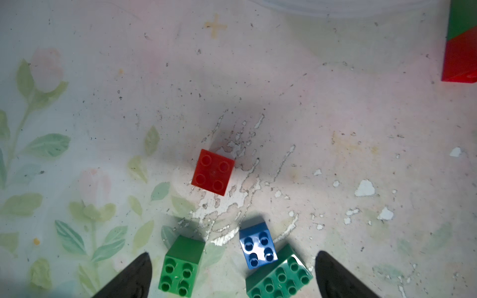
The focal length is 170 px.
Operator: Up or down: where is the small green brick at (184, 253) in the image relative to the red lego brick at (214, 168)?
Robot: down
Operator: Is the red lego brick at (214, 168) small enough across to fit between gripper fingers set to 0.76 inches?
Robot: no
